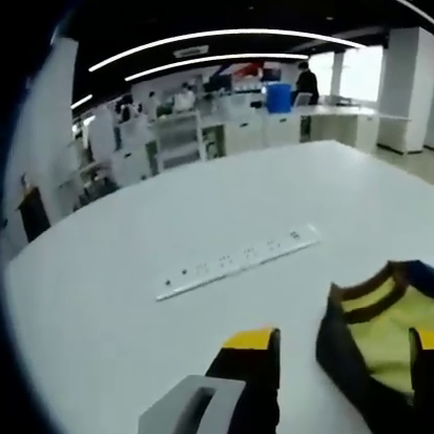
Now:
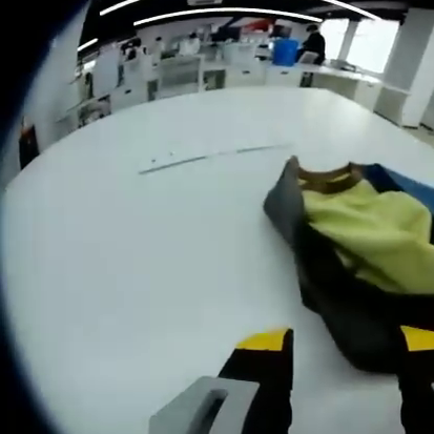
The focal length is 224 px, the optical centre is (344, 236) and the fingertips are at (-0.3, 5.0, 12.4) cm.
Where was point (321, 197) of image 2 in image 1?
[369, 323]
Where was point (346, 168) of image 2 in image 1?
[386, 270]
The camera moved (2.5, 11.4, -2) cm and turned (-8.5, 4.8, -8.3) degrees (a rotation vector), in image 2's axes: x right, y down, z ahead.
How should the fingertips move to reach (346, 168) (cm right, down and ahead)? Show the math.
In image 1: (386, 270)
Lens distortion: small
Without the rotation = (386, 270) rotated by (8.5, -4.8, 8.3) degrees = (364, 241)
Disparity in y = 241 - 168 = 73 px
Pixels from centre = 241 - 236 = 5 px
Depth = (focal length * move down - pixels from centre * move ahead) / disparity = (224 * 11.4 - 5 * (-2)) / 73 = (2553.6 - (-10)) / 73 = 2563.6 / 73 = 35.1 cm
Right of the camera ≈ 0.3 cm
Down from the camera ≈ -10.9 cm
Offset = (right, down, depth) - fingertips = (0.3, -10.9, 35.1) - (-0.3, 5.0, 12.4) = (0.6, -15.9, 22.7) cm
Is that point where the fingertips would close? no
